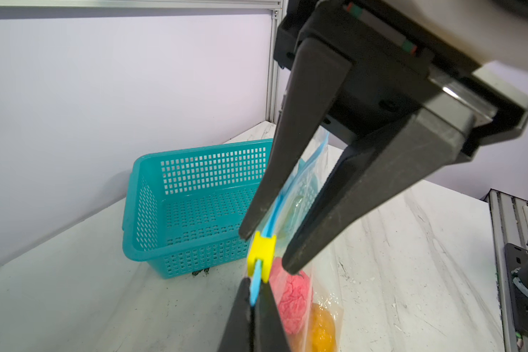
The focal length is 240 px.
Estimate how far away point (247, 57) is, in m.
0.800
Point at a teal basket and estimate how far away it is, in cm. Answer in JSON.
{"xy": [192, 188], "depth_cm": 58.1}
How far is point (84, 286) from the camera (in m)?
0.399
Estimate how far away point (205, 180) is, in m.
0.587
